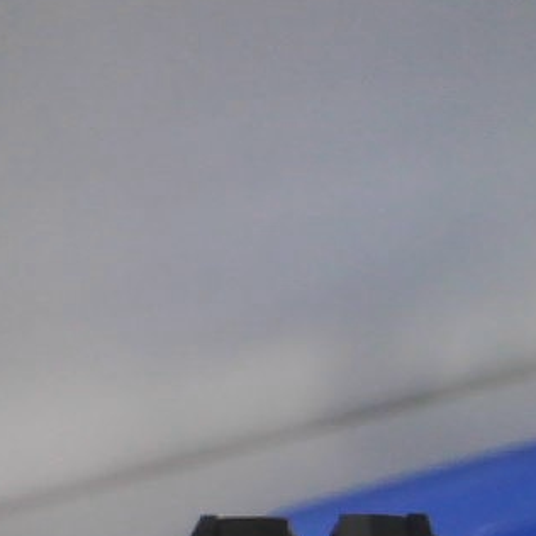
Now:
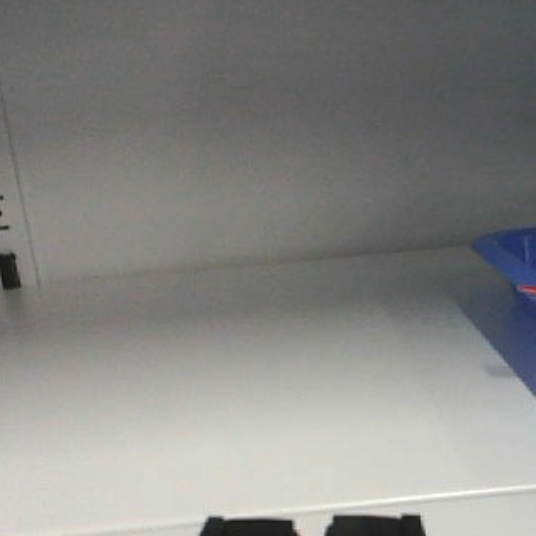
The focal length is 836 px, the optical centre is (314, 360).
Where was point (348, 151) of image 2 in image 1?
[81, 374]
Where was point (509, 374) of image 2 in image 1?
out of view
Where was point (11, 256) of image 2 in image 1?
out of view
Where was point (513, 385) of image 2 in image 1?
out of view
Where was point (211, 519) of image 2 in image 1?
on the gripper
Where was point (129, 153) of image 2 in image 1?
out of view
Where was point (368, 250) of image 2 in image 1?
[122, 471]
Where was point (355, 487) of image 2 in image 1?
out of view
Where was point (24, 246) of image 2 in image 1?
out of view
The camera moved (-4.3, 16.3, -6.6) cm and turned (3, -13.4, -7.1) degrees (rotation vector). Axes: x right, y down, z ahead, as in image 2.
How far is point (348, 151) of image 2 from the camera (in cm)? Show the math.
In image 1: (81, 374)
Lens distortion: small
Corrected for the turn = (81, 374) rotated by (-3, 13.4, 7.1) degrees = (279, 401)
Disparity in y = 401 − 151 = 250 px
Pixels from centre = 401 − 360 = 41 px
Depth = (focal length × move down − pixels from centre × move ahead) ÷ disparity = (836 × 16.3 − 41 × (-6.6)) ÷ 250 = (13626.8 − (-270.6)) ÷ 250 = 13897.4 ÷ 250 = 55.6 cm
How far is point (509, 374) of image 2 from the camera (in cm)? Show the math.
In image 1: out of view, so can't triangulate
Estimated depth ≈ 33.6 cm
